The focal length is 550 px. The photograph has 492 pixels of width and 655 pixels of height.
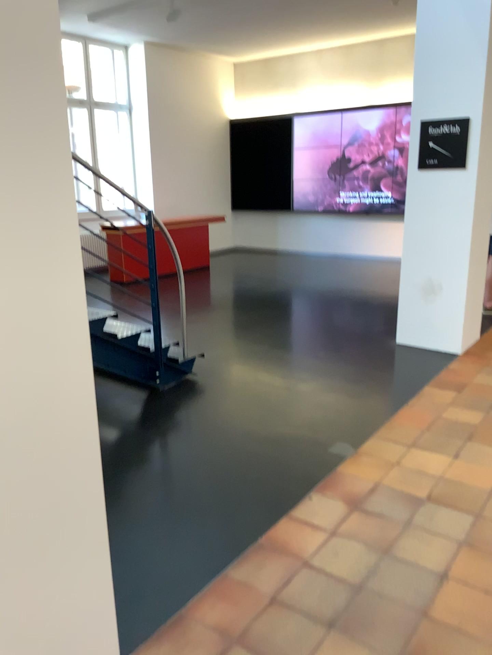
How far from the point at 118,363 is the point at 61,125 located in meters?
2.63

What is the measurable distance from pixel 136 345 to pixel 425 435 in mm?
2027

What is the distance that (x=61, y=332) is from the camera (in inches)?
56.6

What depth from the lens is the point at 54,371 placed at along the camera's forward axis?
1.43m

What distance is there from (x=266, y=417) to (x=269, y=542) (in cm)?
129

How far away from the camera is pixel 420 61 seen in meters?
4.50

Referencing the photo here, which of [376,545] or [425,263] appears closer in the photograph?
[376,545]

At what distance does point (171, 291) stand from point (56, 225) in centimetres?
280

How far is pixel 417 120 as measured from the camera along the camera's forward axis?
4.62 metres

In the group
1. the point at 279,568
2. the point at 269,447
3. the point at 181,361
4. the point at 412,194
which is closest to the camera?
the point at 279,568

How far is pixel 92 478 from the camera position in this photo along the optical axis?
5.24 ft

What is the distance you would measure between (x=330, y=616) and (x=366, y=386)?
2.38 m

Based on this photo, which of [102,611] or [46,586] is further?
[102,611]

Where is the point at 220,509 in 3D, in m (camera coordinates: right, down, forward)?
(-0.12, 0.92, 2.64)

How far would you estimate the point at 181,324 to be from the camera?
4.32 meters

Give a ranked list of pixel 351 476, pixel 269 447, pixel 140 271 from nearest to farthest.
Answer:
pixel 351 476
pixel 269 447
pixel 140 271

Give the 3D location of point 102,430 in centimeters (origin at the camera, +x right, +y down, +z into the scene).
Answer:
(-89, 69, 342)

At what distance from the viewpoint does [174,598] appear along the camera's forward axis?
2.08 metres

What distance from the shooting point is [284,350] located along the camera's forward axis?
493 cm

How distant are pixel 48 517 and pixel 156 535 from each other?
105 cm

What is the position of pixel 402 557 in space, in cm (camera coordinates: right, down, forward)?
(66, 99, 228)

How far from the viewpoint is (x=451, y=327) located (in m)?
4.84

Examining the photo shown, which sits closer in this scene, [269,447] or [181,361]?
[269,447]
